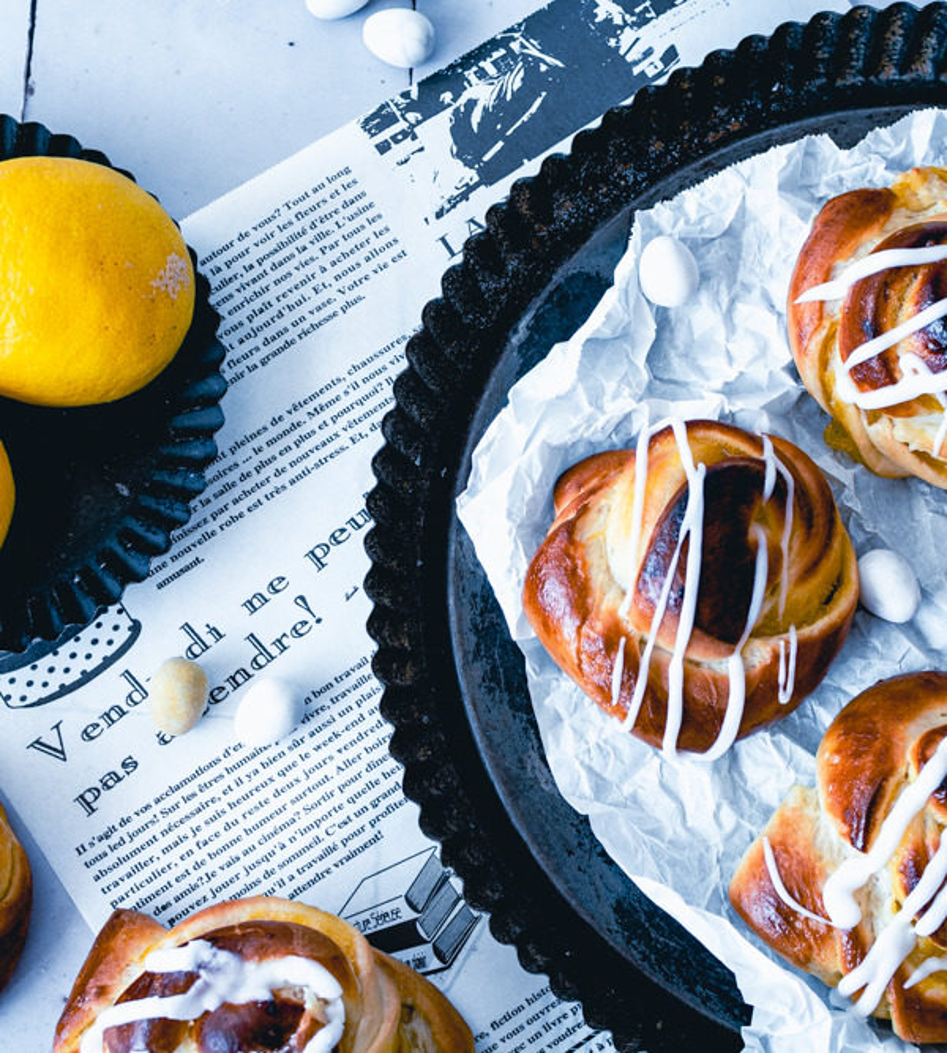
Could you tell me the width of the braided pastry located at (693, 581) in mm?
93 mm
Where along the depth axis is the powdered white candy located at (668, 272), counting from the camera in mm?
542 mm
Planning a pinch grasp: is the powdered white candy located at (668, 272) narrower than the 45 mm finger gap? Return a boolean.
True
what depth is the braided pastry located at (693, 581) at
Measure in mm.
511 mm
